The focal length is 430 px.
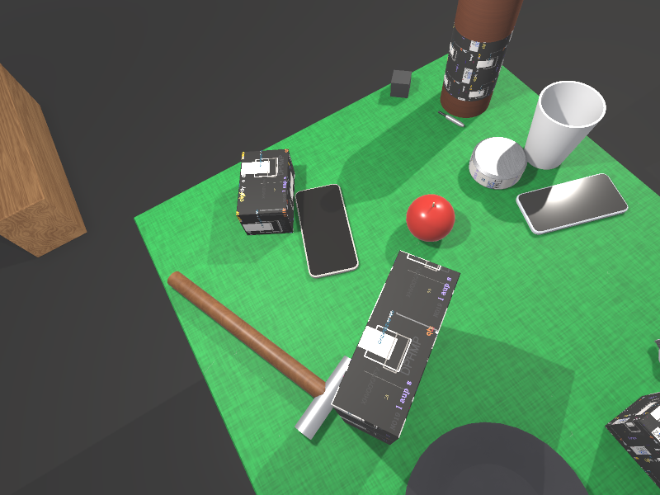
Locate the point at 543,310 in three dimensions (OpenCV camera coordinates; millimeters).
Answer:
(300, 89, 600)

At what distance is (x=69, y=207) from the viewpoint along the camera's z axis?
5.393 feet

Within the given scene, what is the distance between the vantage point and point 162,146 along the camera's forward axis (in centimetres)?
184.4

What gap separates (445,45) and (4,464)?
7.582 feet

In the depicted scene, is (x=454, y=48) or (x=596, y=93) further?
(x=454, y=48)

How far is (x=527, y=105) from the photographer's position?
0.76m

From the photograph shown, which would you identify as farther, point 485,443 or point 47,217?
point 47,217

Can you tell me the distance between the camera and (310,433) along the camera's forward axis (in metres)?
0.54

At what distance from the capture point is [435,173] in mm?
717

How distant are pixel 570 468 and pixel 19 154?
6.113 feet

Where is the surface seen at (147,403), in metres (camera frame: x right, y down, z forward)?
(-0.585, 0.501, 1.367)

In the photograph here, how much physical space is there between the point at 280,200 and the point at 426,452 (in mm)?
392

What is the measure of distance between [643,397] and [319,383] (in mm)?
404

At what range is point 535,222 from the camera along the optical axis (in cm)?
65.2

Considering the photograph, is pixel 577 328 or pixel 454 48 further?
pixel 454 48

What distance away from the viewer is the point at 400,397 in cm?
37.1

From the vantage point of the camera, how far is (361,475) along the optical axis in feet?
1.74
